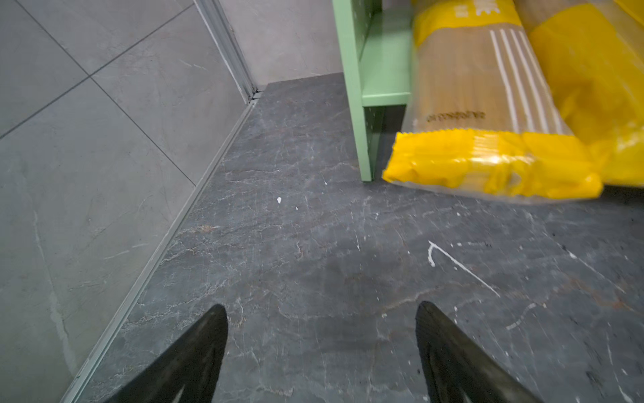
- sensor-to-rack near (352, 87) distance (mm): 196
- sensor-to-yellow-ended bag near (488, 164) distance (mm): 102
- sensor-to-bare table near (313, 226) distance (mm): 287
- sensor-to-pixel (99, 311) distance (mm): 305
